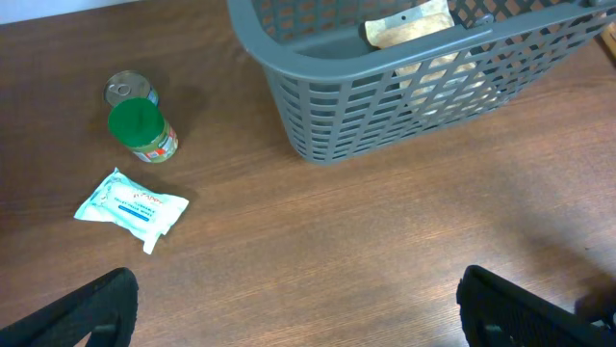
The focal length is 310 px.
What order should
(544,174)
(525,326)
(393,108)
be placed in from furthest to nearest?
(544,174) → (393,108) → (525,326)

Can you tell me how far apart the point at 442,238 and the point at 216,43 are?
1.665 ft

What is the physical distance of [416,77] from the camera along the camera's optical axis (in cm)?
28.4

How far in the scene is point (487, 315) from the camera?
8.1 centimetres

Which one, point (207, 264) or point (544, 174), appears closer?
point (207, 264)

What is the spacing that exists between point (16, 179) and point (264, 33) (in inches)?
19.47

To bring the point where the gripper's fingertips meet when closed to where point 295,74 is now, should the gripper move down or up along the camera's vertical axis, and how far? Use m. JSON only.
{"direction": "up", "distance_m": 0.101}

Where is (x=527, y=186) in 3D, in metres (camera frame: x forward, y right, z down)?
(0.476, 0.337, 0.019)

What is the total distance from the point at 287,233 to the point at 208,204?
0.408 ft

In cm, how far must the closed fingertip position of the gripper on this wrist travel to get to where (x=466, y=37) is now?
22.2

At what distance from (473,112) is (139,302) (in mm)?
541

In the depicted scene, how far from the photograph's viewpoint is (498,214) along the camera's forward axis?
0.459m

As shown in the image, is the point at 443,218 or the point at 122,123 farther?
the point at 443,218

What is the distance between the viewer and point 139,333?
0.394m

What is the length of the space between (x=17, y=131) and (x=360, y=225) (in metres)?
0.567

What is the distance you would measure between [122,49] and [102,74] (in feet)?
0.202

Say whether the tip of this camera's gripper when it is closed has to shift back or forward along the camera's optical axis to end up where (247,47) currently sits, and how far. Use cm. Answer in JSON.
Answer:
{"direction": "forward", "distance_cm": 12.3}

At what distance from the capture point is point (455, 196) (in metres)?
0.469

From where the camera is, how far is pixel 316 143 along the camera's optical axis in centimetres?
37.5

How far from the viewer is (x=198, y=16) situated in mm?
600

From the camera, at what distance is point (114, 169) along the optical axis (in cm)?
47.9

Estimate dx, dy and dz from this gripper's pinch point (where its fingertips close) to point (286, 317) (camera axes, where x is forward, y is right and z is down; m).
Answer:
(0.309, -0.029, 0.152)

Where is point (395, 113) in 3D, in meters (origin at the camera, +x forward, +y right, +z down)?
(0.352, 0.097, -0.068)

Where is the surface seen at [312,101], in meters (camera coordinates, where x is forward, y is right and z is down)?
(0.298, 0.003, -0.069)

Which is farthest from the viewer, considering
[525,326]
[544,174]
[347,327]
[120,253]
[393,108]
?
[544,174]

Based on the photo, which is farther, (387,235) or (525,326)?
(387,235)

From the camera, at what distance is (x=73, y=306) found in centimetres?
6.9
